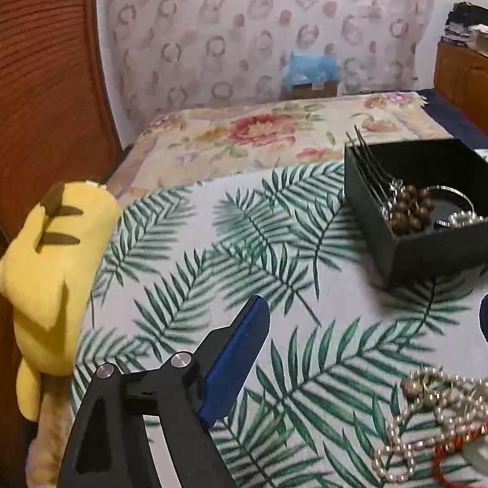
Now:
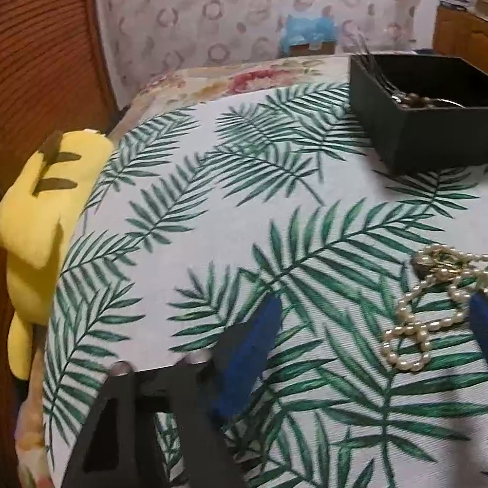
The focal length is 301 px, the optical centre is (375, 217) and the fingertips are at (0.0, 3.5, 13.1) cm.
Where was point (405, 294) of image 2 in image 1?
[395, 418]
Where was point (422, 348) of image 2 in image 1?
[408, 464]
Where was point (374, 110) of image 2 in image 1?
[368, 216]
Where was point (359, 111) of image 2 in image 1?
[354, 206]
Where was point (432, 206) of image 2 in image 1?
[425, 323]
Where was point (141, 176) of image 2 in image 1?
[143, 270]
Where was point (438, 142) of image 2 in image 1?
[432, 258]
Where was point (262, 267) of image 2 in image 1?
[266, 389]
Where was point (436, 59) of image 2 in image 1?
[434, 137]
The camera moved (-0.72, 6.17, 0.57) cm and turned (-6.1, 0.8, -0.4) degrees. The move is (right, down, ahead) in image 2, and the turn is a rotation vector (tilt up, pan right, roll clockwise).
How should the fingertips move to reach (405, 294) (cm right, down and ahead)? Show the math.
Match in image 1: (395, 418)
Lens distortion: too large to triangulate
Depth: about 15.4 cm
Right of the camera: about 1.6 cm
Down from the camera: about 4.1 cm
From the fingertips = (right, down, depth) - fingertips = (1.6, 4.1, 15.4) - (0.0, 3.5, 13.1) = (1.6, 0.6, 2.3) cm
Between the fingers? no
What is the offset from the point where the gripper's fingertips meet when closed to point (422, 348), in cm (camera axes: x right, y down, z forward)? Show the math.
Match in image 1: (408, 464)
Lens distortion: too large to triangulate
Depth: about 13.5 cm
Right of the camera: about 2.3 cm
Down from the camera: about 6.4 cm
From the fingertips = (right, down, depth) - fingertips = (2.3, 6.4, 13.5) - (0.0, 3.5, 13.1) = (2.3, 2.9, 0.4) cm
Between the fingers? no
